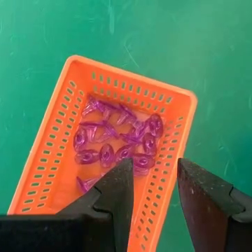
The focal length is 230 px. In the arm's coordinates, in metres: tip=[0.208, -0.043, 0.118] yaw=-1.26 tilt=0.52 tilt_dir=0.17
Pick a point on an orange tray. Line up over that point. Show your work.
Orange tray: pixel (50, 140)
Where the gripper would land: (136, 167)
Gap right in the image ~ -0.076 m
Gap up in the image ~ 0.022 m
Image right, in the arm's axes = (cos(yaw), sin(yaw)) = (cos(-1.26), sin(-1.26)) = (0.306, -0.952)
Image up, in the arm's axes = (-sin(yaw), cos(yaw)) = (0.952, 0.306)
Move = gap right * image right + gap up * image up = -0.076 * (0.306, -0.952) + 0.022 * (0.952, 0.306) = (-0.002, 0.079) m
New position = tip + move = (0.208, -0.043) + (-0.002, 0.079) = (0.206, 0.036) m
Distance to move = sqrt((-0.002)**2 + 0.079**2) = 0.079 m
Lined up before moving (within 0.02 m)? 0.079 >= 0.02, so no
